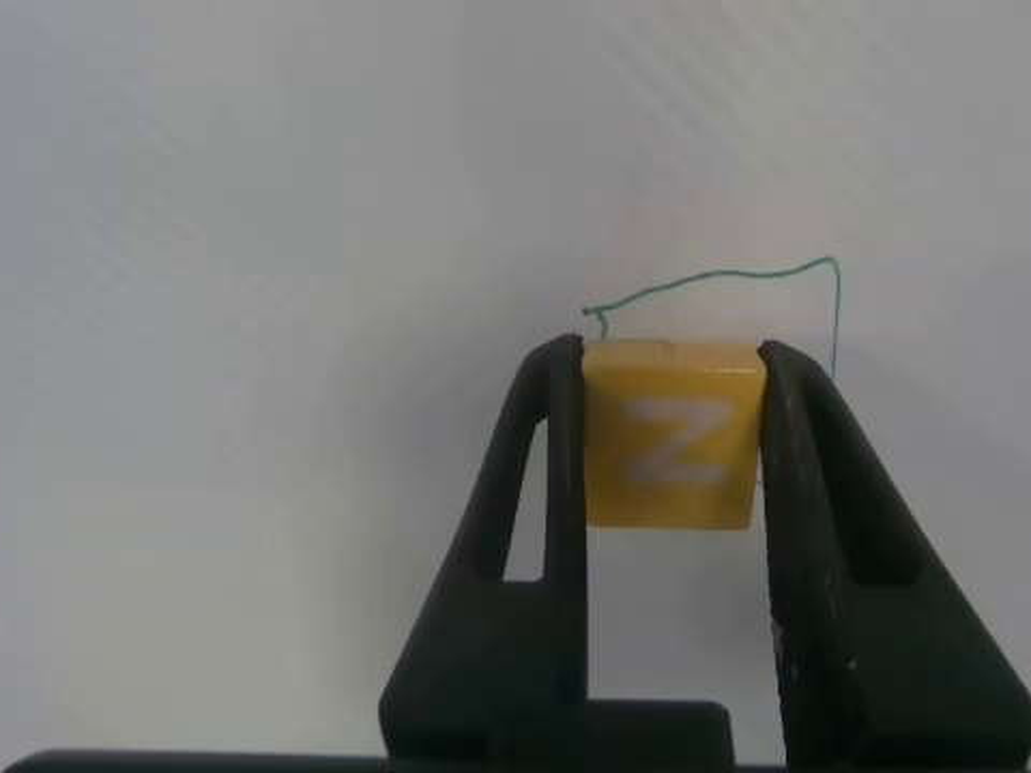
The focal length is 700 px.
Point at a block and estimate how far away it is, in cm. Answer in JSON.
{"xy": [673, 389], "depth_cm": 11.2}
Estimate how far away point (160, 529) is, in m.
0.159
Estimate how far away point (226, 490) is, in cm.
15.5
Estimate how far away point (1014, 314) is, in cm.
14.3
